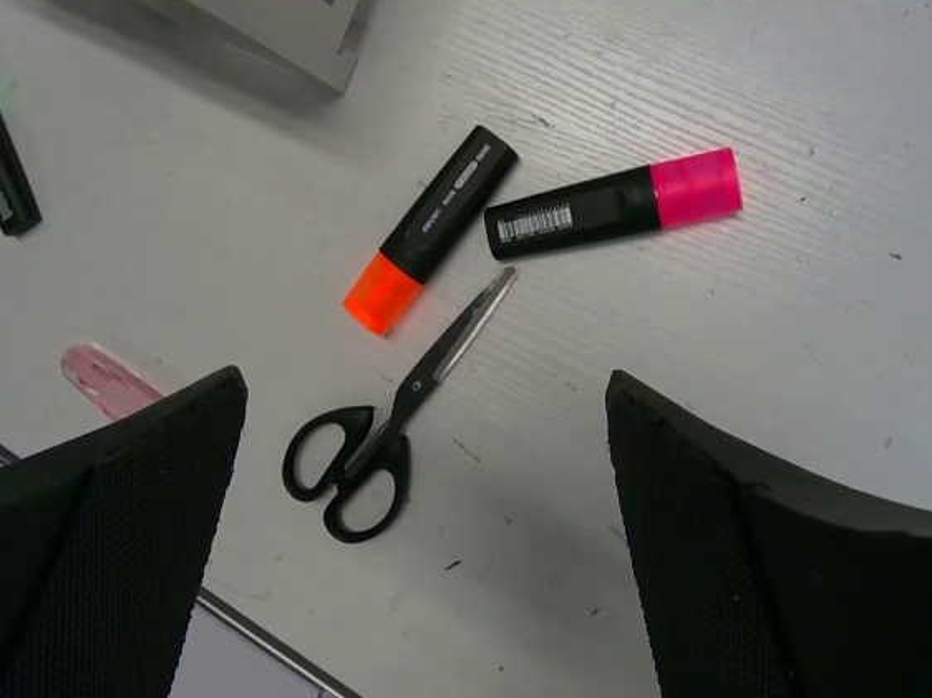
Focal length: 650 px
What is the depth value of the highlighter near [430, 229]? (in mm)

Approx. 291 mm

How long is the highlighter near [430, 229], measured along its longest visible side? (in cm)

Approx. 10.3 cm

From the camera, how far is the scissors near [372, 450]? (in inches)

Approx. 12.4 in

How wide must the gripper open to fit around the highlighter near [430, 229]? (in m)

Approx. 0.025 m

